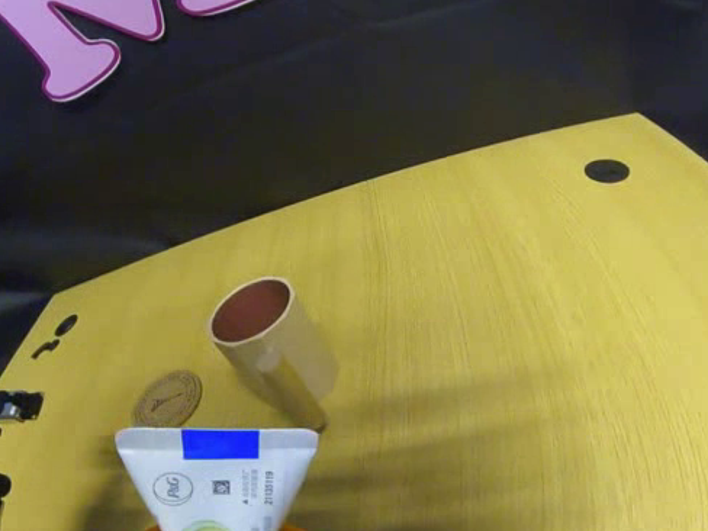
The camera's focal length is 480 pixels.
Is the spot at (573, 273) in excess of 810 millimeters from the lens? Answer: no
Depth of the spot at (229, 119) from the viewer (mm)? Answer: approximately 535 millimeters
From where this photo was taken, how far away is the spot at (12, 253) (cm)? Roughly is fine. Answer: approximately 65 centimeters
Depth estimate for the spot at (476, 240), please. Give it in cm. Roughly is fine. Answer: approximately 45 centimeters
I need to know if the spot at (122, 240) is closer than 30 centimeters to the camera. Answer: no
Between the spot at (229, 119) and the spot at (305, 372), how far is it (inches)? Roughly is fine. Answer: approximately 15 inches
